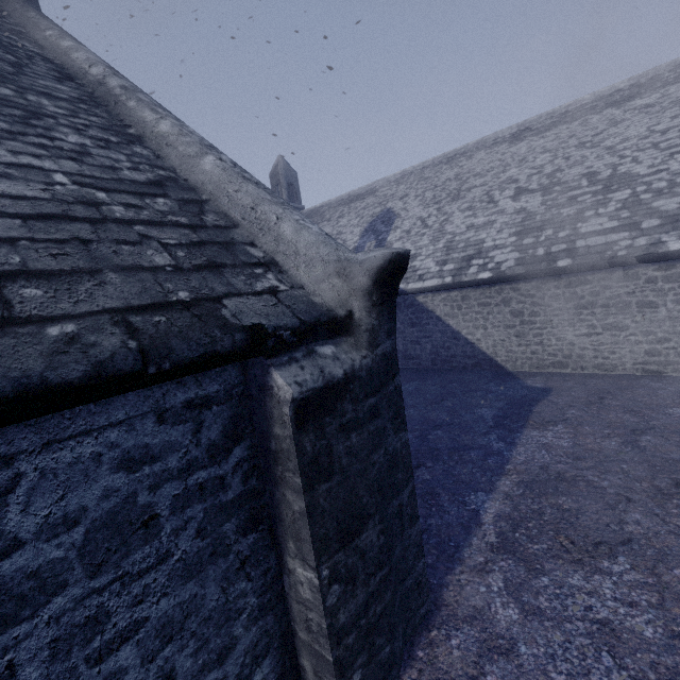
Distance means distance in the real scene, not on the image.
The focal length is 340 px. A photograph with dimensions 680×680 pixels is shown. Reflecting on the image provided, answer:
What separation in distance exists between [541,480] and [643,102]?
1380cm

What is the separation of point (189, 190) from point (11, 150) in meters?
1.19

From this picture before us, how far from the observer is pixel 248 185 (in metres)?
3.14

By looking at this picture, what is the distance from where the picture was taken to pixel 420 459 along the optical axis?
19.5ft

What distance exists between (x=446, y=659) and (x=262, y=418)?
2.57 m

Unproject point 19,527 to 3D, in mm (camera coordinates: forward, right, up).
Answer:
(1359, -1281, -750)

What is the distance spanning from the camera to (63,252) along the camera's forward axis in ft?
6.10

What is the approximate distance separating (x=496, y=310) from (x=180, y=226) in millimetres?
9788

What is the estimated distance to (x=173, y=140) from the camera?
352cm

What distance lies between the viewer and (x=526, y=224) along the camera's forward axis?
10.6 m

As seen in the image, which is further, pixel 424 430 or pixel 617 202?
pixel 617 202

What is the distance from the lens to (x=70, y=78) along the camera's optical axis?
4.12 metres

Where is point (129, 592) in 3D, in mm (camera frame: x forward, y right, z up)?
(1639, -1016, -1216)

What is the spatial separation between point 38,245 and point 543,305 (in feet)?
34.8

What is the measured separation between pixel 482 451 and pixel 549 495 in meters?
1.44

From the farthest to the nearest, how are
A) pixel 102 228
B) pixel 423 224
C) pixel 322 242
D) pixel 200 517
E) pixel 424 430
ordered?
pixel 423 224, pixel 424 430, pixel 322 242, pixel 102 228, pixel 200 517

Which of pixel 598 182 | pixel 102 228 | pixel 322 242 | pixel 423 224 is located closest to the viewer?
pixel 102 228

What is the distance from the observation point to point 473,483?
16.5ft

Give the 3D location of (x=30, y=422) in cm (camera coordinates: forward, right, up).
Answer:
(143, -130, -35)

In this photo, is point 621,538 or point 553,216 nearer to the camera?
point 621,538

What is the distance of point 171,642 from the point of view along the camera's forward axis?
1777 mm

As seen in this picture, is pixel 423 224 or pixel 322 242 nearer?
pixel 322 242

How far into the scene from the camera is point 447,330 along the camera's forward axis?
11461 mm
